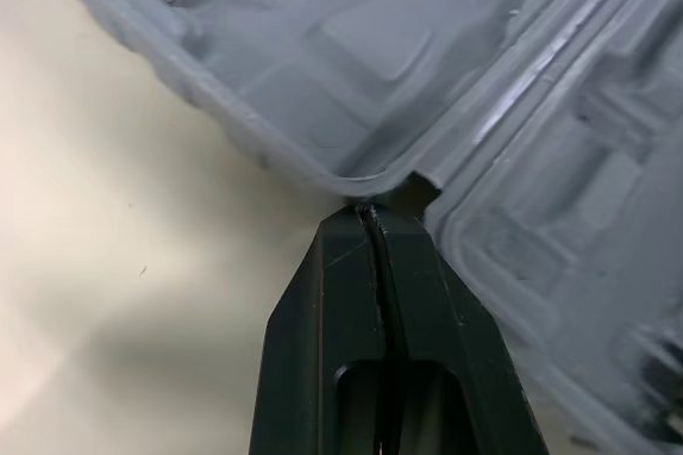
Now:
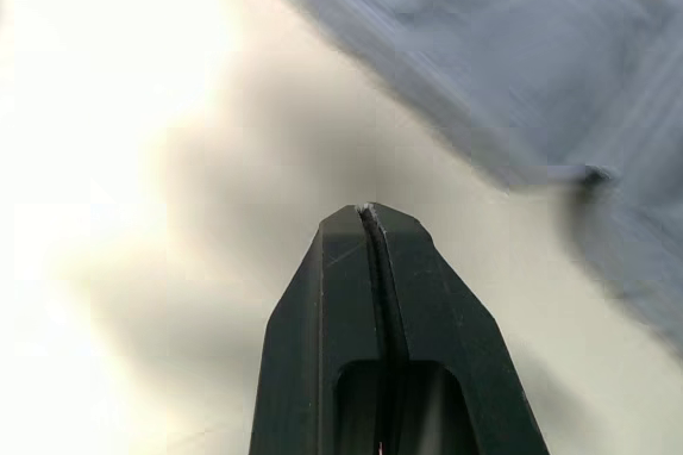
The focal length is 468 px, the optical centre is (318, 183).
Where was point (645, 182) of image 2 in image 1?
out of view
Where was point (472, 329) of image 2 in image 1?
on the gripper
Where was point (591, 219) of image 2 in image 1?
out of view
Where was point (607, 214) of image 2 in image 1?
out of view
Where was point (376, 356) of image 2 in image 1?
on the gripper
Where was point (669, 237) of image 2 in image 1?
out of view
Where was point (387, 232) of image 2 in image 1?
on the gripper
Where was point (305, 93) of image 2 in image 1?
hidden
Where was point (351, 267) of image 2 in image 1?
on the gripper
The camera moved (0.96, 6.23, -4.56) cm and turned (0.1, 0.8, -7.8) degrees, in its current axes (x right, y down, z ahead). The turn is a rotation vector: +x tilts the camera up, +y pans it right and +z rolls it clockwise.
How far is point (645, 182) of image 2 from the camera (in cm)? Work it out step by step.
In image 1: out of view, so can't triangulate
Depth ≈ 14.6 cm
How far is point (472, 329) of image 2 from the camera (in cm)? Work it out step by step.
In image 1: it moves with the camera, so can't triangulate
Depth ≈ 6.2 cm
